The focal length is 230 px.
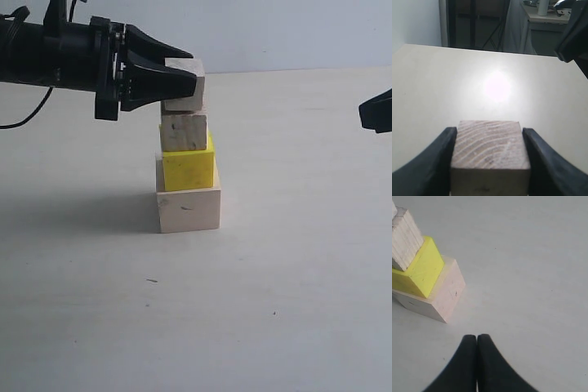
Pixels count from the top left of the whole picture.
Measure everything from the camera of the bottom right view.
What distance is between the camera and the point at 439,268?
320mm

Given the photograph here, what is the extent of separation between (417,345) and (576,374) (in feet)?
0.787

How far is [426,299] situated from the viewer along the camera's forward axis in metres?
0.314

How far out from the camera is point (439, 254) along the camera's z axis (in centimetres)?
30.9

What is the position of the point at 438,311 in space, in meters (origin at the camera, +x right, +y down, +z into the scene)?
(-0.077, 0.027, 0.336)

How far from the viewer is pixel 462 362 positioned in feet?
0.289

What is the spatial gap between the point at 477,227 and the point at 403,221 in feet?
0.839

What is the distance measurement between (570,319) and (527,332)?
6.7 cm

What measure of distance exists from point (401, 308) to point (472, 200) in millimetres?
285

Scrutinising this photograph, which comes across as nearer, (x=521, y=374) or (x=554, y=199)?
(x=521, y=374)

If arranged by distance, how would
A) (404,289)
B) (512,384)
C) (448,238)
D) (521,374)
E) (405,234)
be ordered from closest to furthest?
(512,384), (405,234), (404,289), (521,374), (448,238)

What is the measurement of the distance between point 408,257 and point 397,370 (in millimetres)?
196

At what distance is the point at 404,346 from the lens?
373mm

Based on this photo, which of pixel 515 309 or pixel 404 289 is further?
pixel 515 309

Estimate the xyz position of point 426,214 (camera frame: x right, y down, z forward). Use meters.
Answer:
(-0.142, -0.178, 0.506)

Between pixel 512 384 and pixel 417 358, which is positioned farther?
pixel 417 358

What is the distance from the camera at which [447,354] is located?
36.0 cm

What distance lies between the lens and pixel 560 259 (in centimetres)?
41.5

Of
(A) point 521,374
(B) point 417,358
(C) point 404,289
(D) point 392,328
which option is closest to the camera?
(C) point 404,289

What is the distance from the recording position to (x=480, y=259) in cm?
43.4

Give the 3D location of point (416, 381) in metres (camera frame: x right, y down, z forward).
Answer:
(-0.111, 0.131, 0.347)

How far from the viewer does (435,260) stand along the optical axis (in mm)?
303

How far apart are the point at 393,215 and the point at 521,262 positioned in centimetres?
24.8
